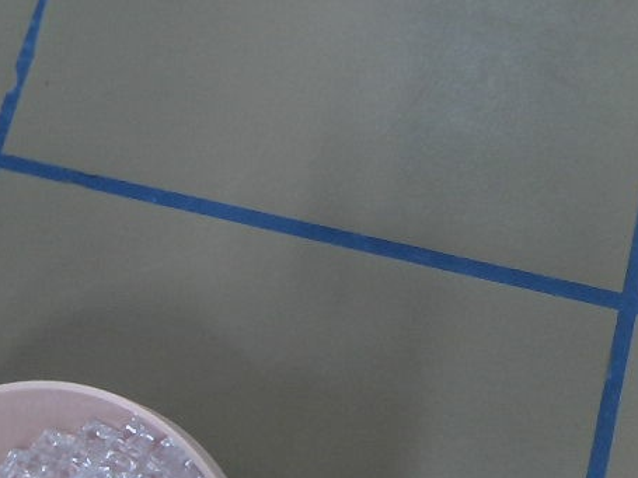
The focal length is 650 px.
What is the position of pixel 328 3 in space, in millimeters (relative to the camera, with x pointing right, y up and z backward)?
(7, 152, -426)

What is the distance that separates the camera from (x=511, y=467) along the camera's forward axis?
0.356 metres

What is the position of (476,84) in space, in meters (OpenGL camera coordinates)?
(0.098, 0.096, -0.403)

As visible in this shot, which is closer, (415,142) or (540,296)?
(540,296)

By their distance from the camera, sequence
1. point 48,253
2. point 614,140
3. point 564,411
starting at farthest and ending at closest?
1. point 48,253
2. point 614,140
3. point 564,411

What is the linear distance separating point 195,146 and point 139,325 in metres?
0.117

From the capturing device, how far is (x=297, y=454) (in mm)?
372

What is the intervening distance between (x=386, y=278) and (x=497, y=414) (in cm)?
10.1

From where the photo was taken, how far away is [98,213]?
0.416 metres

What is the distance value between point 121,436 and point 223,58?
240mm

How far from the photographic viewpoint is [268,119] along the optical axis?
16.33 inches

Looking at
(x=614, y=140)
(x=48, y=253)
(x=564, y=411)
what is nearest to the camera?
(x=564, y=411)

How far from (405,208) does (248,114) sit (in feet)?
0.382

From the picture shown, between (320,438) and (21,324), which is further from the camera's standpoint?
(21,324)

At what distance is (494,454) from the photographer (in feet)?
1.175

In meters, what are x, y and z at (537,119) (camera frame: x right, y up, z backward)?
(0.134, 0.073, -0.393)

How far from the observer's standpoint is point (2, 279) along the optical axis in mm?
416

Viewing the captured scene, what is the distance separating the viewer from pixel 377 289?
0.385 m

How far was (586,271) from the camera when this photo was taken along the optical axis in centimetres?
37.2

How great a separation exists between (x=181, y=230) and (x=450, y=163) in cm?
17.1

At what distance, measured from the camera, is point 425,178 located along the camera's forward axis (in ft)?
1.295

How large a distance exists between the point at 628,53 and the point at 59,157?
1.191ft
